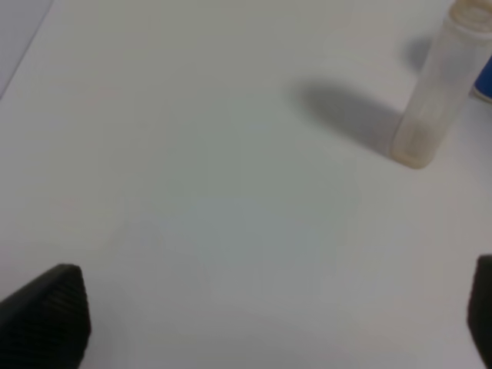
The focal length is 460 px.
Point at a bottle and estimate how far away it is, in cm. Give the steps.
Location: (433, 100)
Edge pixels: (422, 69), (468, 93)
Size in the image = √((468 - 422)² + (93 - 69)²) = 52 px
Real size ≈ 4.1 cm
Distance from the camera = focal length · real size / size in the image = 460 · 4.1 / 52 = 36.3 cm
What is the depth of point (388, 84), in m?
0.511
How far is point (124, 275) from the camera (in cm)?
35.5
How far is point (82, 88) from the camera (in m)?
0.481
